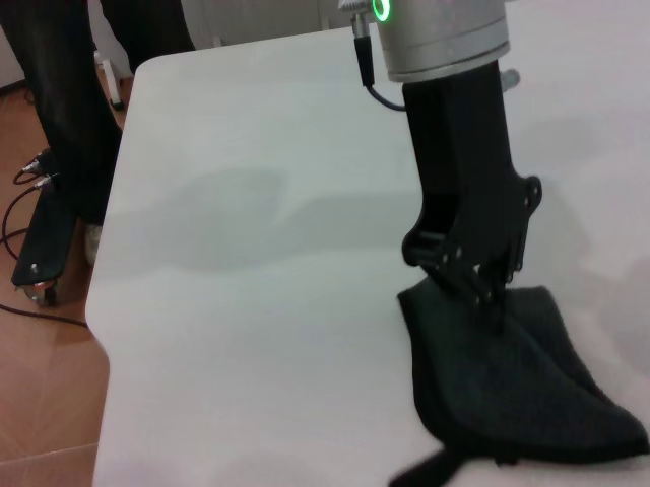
Q: how far away is the surface at (278, 137) from the camera in this shot
(A) 40 cm (B) 56 cm (C) 79 cm (D) 28 cm
A: (B)
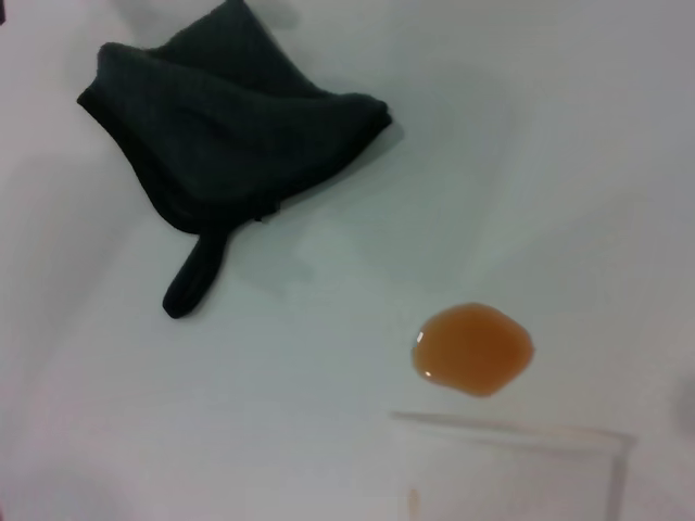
Q: how far away is the surface at (19, 65) from the camera in this shot
(A) 274 cm (B) 139 cm (C) 36 cm (D) 71 cm
A: (C)
